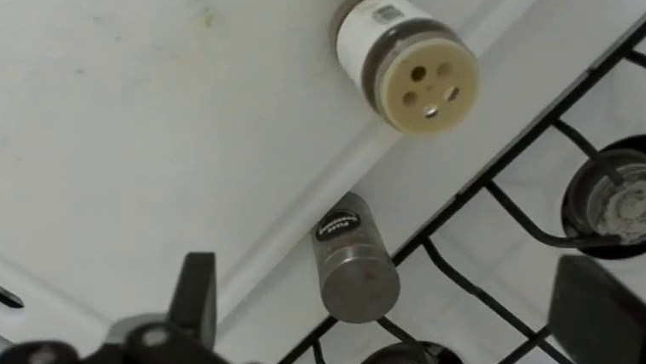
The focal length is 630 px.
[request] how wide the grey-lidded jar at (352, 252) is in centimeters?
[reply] ~4.0 cm
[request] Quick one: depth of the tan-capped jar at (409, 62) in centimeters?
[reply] ~23.8 cm
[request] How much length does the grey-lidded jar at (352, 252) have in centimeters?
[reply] ~7.3 cm
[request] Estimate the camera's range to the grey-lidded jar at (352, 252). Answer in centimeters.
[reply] ~35.2 cm
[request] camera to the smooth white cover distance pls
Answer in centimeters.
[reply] ~35.7 cm
